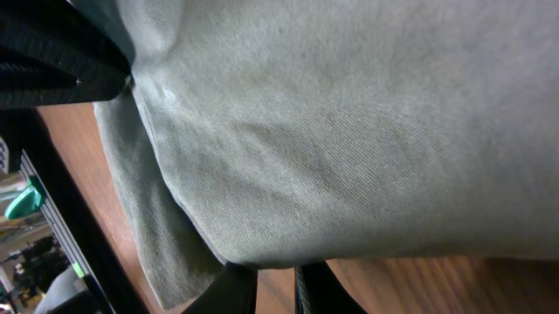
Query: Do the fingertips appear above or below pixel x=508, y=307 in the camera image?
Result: In the camera image, the fingertips are above pixel x=508, y=307.
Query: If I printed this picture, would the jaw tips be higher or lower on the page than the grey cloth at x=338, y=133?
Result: The jaw tips are lower in the picture.
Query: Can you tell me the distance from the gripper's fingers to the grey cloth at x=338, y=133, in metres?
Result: Around 0.052 m, I'd say.
